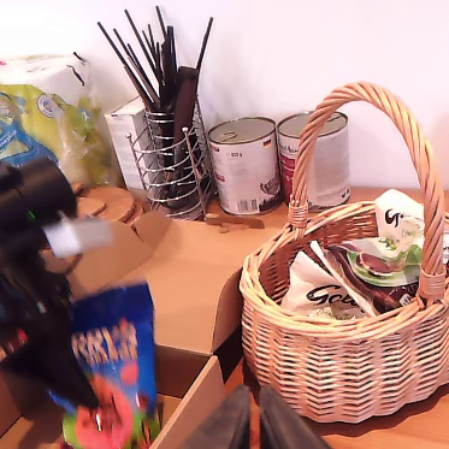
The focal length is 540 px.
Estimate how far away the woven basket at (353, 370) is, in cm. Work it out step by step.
Actual size: about 24.1 cm
Edges: (308, 417), (429, 145)
Apparent size = sqrt((429 - 308)^2 + (417 - 145)^2) = 298 px
Distance from the camera = focal length * actual size / apparent size = 540 * 24.1 / 298 = 43.7 cm
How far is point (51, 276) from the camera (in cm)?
42.9
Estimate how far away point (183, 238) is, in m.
0.702
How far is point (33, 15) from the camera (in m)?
0.870
